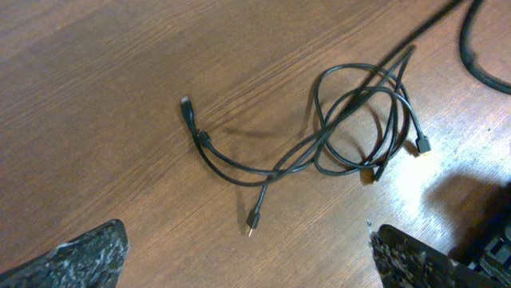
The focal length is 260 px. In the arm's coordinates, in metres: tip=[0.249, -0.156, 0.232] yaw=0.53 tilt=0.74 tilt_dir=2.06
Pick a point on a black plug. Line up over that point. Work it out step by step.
Black plug: pixel (252, 219)
Where the gripper would land: (248, 224)
Offset right in the picture ≈ 0.006 m
Offset up in the picture ≈ 0.005 m
Picture right, in the arm's axes = (cos(yaw), sin(yaw)) = (cos(0.53), sin(0.53)) = (0.863, 0.506)
Picture up, in the arm's axes = (-sin(yaw), cos(yaw)) = (-0.506, 0.863)
Move = offset right · picture right + offset up · picture up = 0.006 · (0.863, 0.506) + 0.005 · (-0.506, 0.863) = (0.003, 0.007) m
Target = tip + move = (0.249, -0.156) + (0.003, 0.007) = (0.252, -0.149) m
Length of the move = √(0.003² + 0.007²) = 0.008 m
Lined up before the move (within 0.02 m)? 0.008 < 0.02, so yes
